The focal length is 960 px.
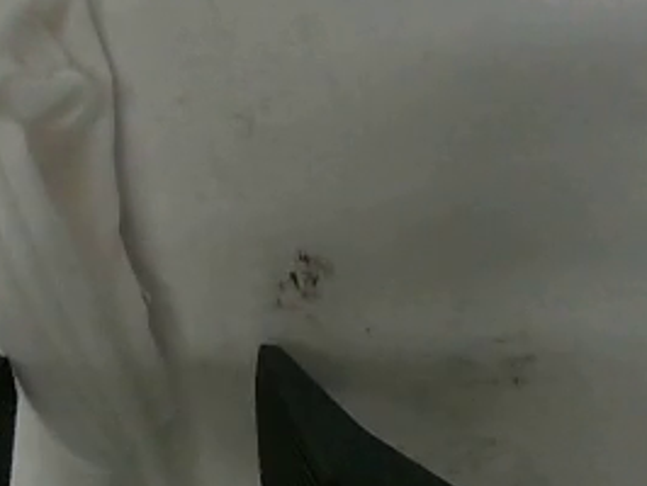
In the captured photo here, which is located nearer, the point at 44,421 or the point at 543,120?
the point at 543,120

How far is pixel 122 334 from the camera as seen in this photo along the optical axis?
6.31 inches

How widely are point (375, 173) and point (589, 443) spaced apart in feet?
0.153

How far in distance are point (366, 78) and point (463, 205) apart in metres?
0.022

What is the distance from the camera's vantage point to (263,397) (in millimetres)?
141

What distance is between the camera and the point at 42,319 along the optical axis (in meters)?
0.164

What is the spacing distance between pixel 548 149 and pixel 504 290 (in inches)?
0.79

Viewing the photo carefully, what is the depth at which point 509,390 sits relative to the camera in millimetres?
138

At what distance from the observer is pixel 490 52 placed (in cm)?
12.8

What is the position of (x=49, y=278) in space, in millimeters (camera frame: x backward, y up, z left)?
(-161, -6, 47)

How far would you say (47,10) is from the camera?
15.2 cm

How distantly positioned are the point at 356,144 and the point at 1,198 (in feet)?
0.209

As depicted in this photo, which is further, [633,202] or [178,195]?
[178,195]

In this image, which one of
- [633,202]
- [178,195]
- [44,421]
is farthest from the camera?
[44,421]

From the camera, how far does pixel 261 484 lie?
0.155 meters

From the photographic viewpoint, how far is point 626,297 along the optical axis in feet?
0.424

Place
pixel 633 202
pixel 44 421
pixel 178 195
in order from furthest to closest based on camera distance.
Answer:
pixel 44 421 > pixel 178 195 > pixel 633 202

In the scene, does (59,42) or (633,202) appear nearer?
(633,202)

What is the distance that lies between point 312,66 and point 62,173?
0.048 metres

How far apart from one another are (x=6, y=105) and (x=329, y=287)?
63mm

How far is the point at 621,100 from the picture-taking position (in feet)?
0.406

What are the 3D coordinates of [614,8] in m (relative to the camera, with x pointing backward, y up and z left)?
(-0.121, 0.028, -0.034)

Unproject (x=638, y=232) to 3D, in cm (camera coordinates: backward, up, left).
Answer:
(-12.7, 0.1, -3.9)
